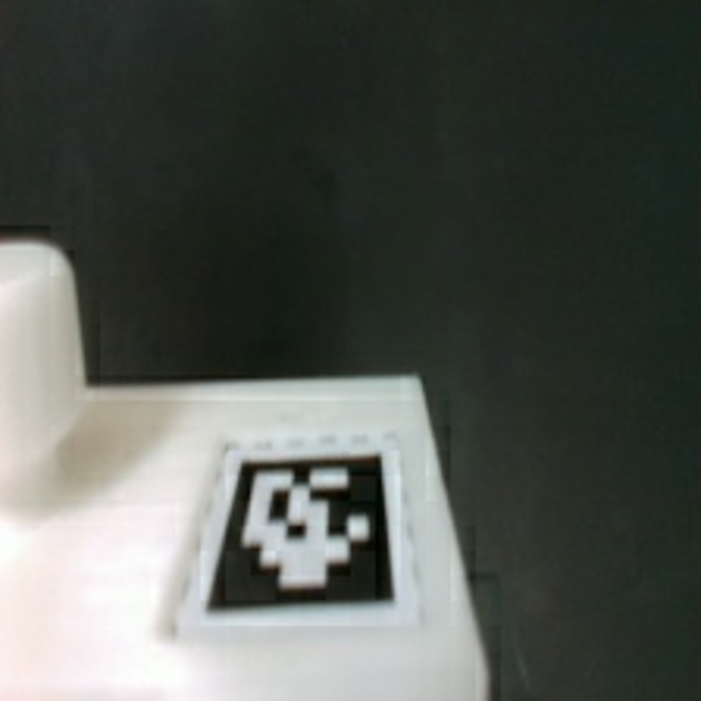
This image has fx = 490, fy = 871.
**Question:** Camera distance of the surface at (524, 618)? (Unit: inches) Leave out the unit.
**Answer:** 7

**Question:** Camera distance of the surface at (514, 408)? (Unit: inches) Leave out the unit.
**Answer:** 6

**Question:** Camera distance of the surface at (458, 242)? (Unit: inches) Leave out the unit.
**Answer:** 6

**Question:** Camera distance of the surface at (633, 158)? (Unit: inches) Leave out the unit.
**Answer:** 6

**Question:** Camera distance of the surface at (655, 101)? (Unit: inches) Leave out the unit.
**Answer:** 6

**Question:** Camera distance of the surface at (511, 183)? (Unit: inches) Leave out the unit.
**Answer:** 6

